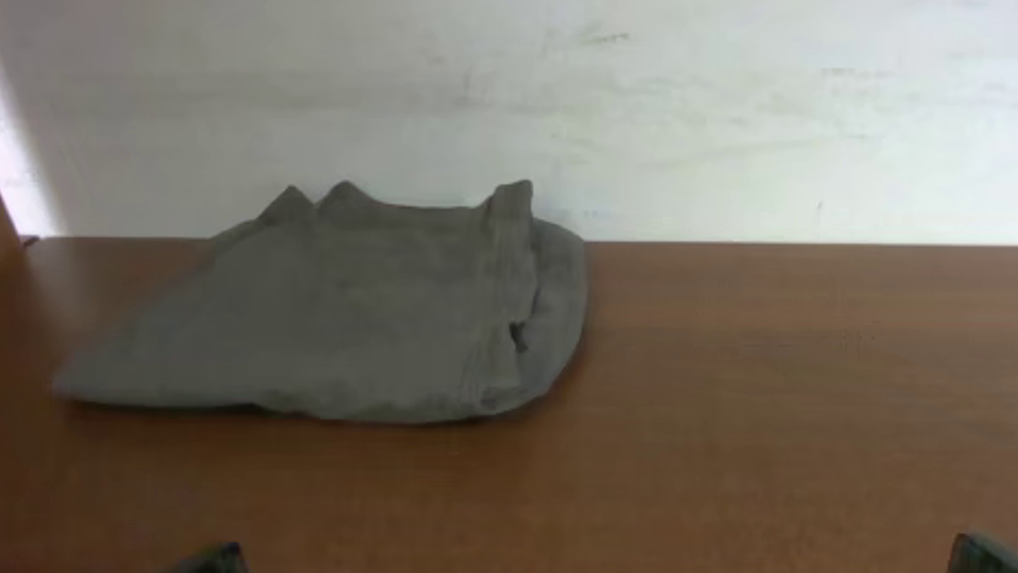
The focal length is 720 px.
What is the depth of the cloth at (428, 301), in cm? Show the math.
Real size ≈ 30.2 cm
Edges: (144, 305), (583, 300)
Apparent size = √((583 − 144)² + (305 − 300)²) = 439 px
Depth = focal length × real size / apparent size = 720 × 30.2 / 439 = 49.5 cm
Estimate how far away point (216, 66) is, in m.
0.57
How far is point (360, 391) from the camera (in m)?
0.39
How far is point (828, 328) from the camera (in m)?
0.50
